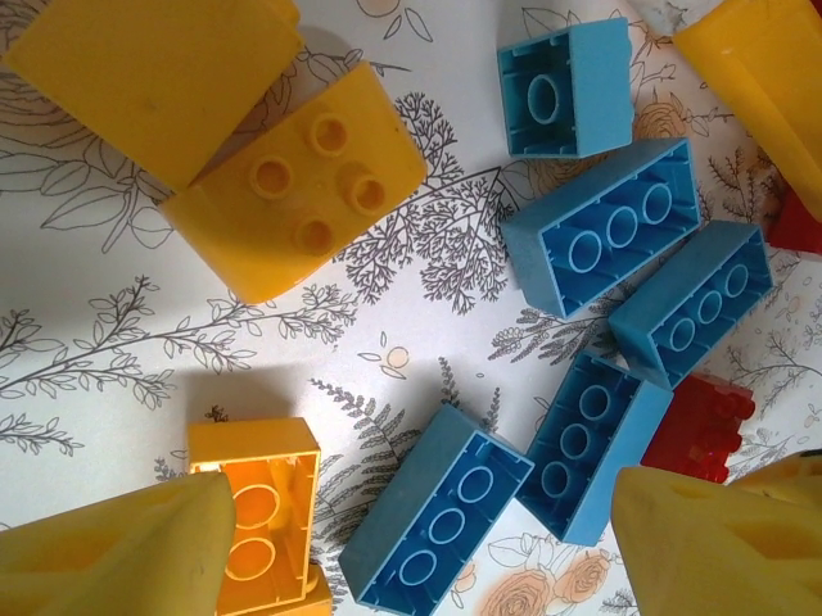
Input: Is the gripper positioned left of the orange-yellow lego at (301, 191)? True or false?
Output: False.
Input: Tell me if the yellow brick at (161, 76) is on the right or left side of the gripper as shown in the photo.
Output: Left.
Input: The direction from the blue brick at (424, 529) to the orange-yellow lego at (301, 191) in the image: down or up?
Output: Up.
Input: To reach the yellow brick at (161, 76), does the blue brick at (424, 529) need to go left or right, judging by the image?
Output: Left.
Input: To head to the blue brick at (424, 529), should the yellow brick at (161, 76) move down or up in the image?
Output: Down.
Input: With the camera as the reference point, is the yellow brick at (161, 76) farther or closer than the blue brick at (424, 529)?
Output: Closer.
